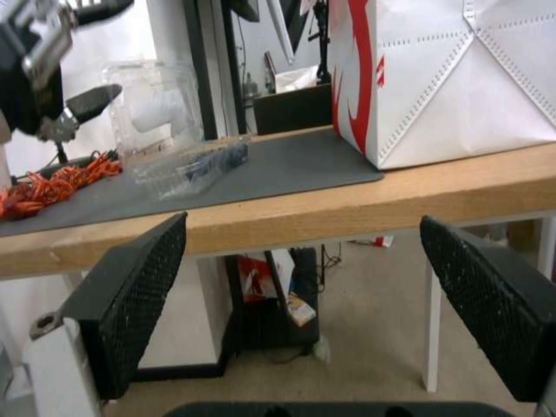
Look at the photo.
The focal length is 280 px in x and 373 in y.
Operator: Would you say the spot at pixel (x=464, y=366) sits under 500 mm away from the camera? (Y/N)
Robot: N
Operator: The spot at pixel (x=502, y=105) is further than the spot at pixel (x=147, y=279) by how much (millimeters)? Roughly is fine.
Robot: 208 mm
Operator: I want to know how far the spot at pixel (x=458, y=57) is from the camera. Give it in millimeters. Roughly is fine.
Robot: 281 mm
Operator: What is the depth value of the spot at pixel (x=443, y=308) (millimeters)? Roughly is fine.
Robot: 1302 mm
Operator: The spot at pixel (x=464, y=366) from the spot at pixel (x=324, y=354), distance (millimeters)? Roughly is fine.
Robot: 524 mm
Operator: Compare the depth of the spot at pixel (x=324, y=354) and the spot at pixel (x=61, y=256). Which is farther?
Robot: the spot at pixel (x=324, y=354)
